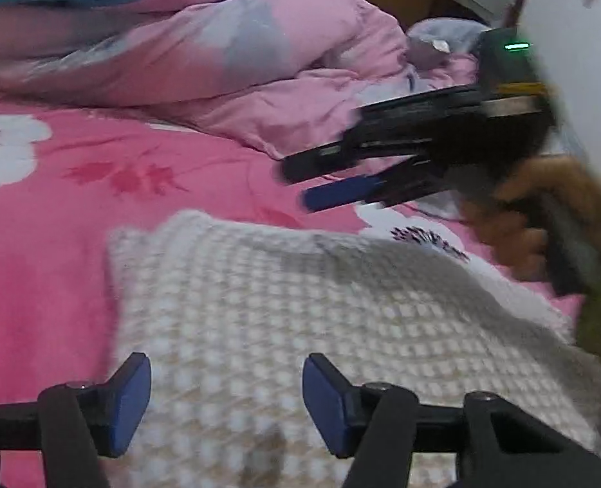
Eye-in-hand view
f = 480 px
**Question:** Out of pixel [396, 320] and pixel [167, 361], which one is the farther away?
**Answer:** pixel [396, 320]

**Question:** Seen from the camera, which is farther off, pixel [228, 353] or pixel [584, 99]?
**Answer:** pixel [584, 99]

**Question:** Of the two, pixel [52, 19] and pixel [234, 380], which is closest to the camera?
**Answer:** pixel [234, 380]

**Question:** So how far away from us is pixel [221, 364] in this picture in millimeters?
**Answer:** approx. 196 mm

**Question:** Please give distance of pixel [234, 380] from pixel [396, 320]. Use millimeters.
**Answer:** approx. 124 mm

